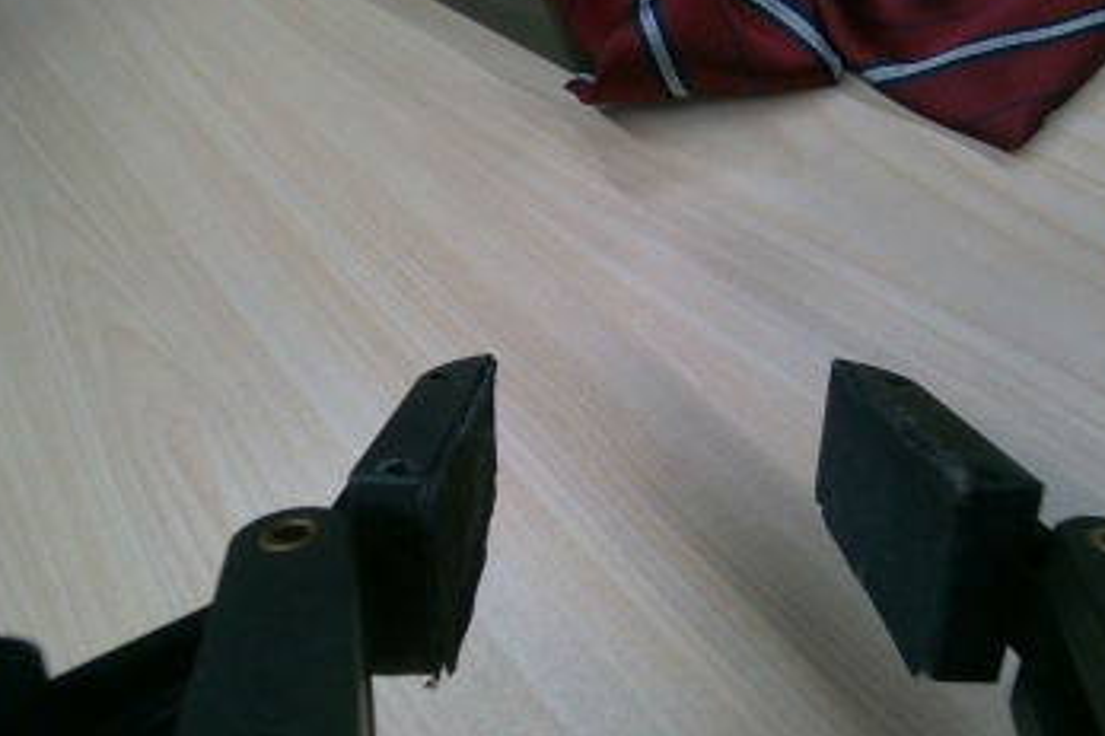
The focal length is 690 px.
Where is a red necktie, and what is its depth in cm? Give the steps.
Pixel: (979, 46)
Edge pixels: (593, 62), (1103, 62)
Size in pixels = 1103 - 593 = 510 px
Real size ≈ 11.8 cm
Depth = focal length × real size / size in pixels = 690 × 11.8 / 510 = 16.0 cm
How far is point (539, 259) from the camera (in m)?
0.19
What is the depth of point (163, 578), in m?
0.18
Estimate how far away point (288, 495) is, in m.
0.18
